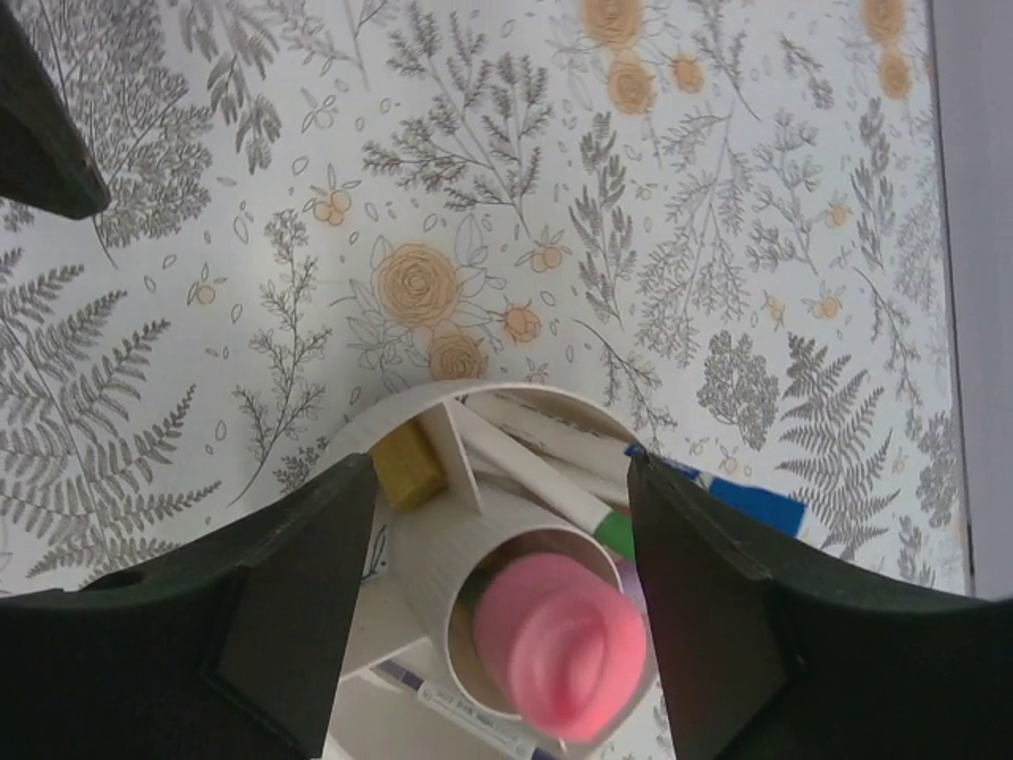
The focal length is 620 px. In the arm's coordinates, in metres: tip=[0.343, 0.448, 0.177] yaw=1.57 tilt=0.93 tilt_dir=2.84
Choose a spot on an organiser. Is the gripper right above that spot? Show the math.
Organiser: pixel (382, 721)
Going straight down, the gripper lands at: (412, 437)
Gap right in the image ≈ -0.017 m
Gap up in the image ≈ -0.095 m
Image right, in the arm's axes = (cos(yaw), sin(yaw)) = (cos(1.57), sin(1.57)) = (0.001, 1.000)
Image up, in the arm's axes = (-sin(yaw), cos(yaw)) = (-1.000, 0.001)
Move = gap right × image right + gap up × image up = -0.017 × (0.001, 1.000) + (-0.095) × (-1.000, 0.001) = (0.095, -0.017) m
Goal = tip + move = (0.343, 0.448) + (0.095, -0.017) = (0.438, 0.431) m
Distance to move = √(0.095² + (-0.017)²) = 0.097 m
Lined up (within 0.02 m)? 0.097 ≥ 0.02, so no
